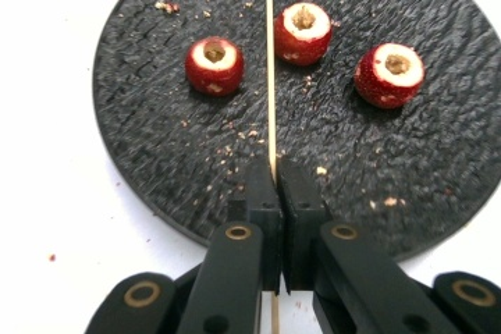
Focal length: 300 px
Prompt: Could you work out how the black plate at (155, 160) must move to reach the cored red fruit at (213, 66), in terms of the camera's left/right, up/down and forward/back?
A: right by 2.5 centimeters, down by 4.5 centimeters, forward by 0.9 centimeters B: left by 2.5 centimeters, down by 4.5 centimeters, forward by 0.9 centimeters C: right by 2.5 centimeters, up by 4.5 centimeters, forward by 0.9 centimeters D: left by 2.5 centimeters, up by 4.5 centimeters, forward by 0.9 centimeters
Response: C: right by 2.5 centimeters, up by 4.5 centimeters, forward by 0.9 centimeters

Prompt: Looking at this image, is the cored red fruit at (213, 66) too wide for a gripper whose fingers open to 1.4 centimeters?
A: Yes B: No
Response: A: Yes

